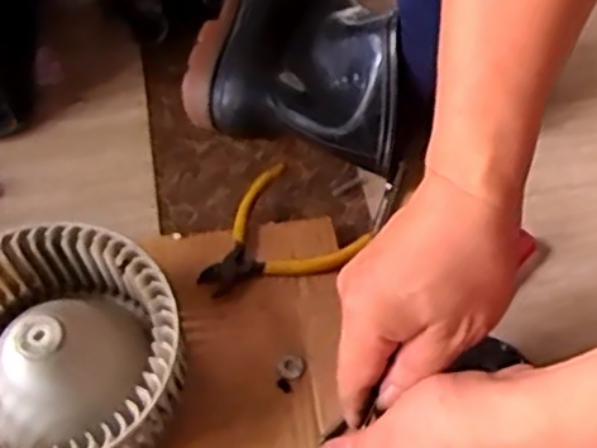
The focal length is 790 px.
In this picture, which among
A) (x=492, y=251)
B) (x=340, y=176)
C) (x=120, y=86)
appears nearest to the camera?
(x=492, y=251)

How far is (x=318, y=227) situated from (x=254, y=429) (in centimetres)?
14.8

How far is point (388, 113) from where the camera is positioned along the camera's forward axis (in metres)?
0.551

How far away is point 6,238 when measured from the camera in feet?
1.510

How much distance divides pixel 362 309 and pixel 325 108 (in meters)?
0.235

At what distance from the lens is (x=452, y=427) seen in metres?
0.336

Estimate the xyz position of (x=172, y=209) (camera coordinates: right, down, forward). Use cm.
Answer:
(-9.2, -1.1, 58.7)

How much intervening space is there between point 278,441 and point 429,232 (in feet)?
0.580

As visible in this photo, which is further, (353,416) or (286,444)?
(286,444)

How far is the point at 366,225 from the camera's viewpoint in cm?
56.7

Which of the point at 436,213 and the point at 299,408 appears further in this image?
the point at 299,408

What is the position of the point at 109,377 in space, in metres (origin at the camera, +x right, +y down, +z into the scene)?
(-0.104, 0.085, 0.436)

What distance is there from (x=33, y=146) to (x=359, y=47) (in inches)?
10.53

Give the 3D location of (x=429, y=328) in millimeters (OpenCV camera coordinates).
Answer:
(60, 48, 358)

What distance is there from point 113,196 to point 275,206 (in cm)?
12.4

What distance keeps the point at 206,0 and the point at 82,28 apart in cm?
12.3

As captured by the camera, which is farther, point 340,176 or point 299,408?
point 340,176

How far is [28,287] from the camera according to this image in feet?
1.674

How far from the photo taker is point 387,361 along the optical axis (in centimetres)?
37.6

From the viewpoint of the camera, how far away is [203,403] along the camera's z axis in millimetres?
480

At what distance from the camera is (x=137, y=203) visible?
59.9 cm

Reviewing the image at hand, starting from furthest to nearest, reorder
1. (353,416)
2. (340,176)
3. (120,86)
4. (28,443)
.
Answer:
(120,86) > (340,176) > (28,443) > (353,416)

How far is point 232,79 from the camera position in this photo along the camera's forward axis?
1.880 feet
